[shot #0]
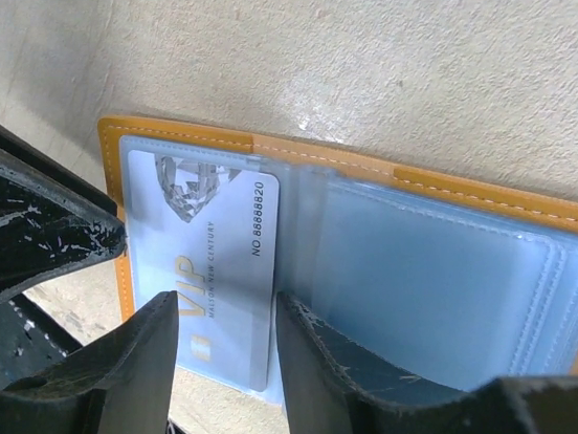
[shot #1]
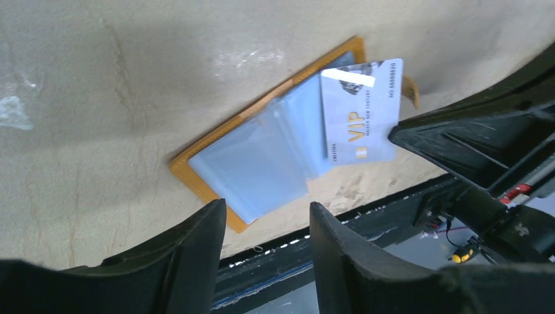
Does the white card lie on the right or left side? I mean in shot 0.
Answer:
left
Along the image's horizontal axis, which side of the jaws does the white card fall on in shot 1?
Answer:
right
